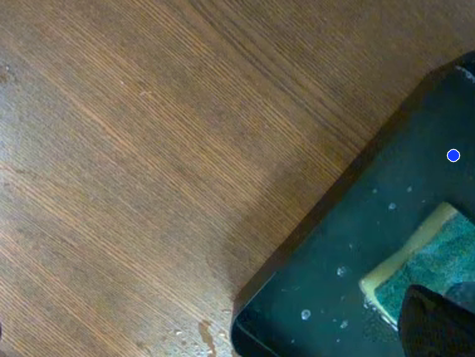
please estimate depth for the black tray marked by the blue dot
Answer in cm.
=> Depth: 31.2 cm.
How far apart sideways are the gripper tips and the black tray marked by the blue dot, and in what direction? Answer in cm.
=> I'd say 19.3 cm to the right.
